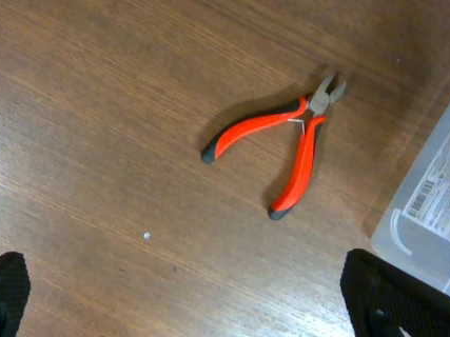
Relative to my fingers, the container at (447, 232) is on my right.
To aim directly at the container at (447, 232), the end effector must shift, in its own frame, down.
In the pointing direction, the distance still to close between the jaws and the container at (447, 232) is 8 cm.
